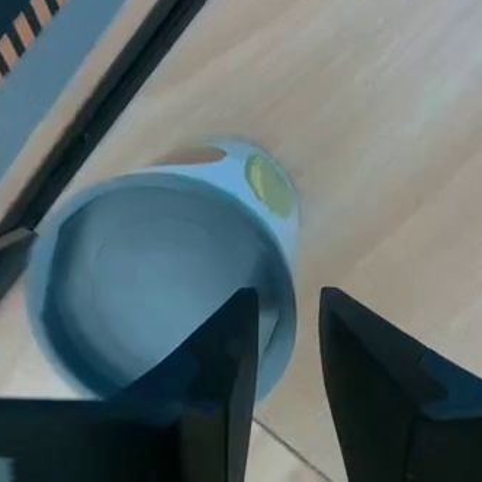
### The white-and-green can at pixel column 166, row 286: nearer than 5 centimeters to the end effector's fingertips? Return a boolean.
true

